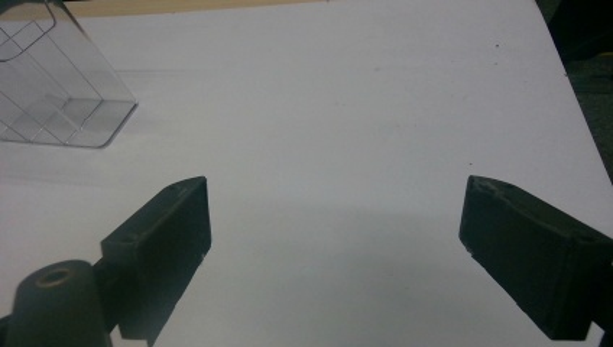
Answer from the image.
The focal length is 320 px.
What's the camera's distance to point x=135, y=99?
11.8 in.

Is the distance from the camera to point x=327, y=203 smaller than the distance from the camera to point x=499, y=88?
Yes.

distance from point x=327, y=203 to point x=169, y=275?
5.3 in.

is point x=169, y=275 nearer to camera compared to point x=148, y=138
Yes.

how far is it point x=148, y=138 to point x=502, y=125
10.8 in.

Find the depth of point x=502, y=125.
8.5 in.

